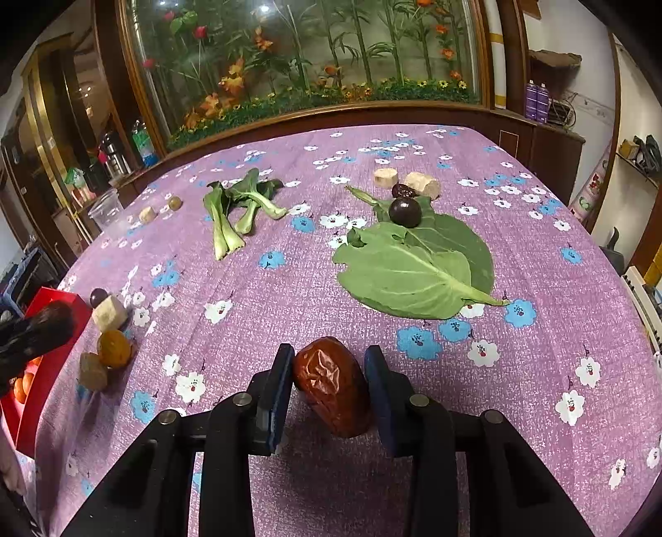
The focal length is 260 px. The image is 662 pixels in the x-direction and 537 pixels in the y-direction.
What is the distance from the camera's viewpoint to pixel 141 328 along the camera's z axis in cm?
18.5

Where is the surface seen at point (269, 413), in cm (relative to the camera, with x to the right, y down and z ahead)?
(-1.9, 4.1, 7.3)

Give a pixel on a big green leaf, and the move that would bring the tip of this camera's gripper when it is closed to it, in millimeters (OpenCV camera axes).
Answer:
(414, 264), offset (59, -50, 38)

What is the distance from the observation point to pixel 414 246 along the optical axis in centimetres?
18.4

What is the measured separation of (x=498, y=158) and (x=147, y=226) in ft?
1.957

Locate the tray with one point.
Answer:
(60,366)

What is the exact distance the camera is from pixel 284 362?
0.338ft

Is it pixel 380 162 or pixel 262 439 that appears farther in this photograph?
pixel 380 162

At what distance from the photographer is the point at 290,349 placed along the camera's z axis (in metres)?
0.115

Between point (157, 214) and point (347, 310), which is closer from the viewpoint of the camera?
point (347, 310)

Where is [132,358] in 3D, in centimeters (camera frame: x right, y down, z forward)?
(-16.7, 6.3, 16.3)

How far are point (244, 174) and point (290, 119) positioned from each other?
85.0 centimetres

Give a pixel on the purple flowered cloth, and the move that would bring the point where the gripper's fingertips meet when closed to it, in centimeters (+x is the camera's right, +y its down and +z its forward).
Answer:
(290, 289), offset (-2.9, -3.3, 5.8)

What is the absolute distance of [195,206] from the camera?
1.143 ft

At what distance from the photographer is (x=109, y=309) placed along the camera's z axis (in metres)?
0.171

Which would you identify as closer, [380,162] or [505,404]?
[505,404]

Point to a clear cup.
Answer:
(106, 209)

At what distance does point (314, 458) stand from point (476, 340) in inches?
4.45

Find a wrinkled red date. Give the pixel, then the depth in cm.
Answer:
[333, 386], 9.9 cm

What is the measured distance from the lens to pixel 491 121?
857 mm

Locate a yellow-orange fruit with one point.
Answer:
(114, 348)

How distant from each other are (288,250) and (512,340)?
0.187m

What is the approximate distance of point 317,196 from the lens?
278 millimetres
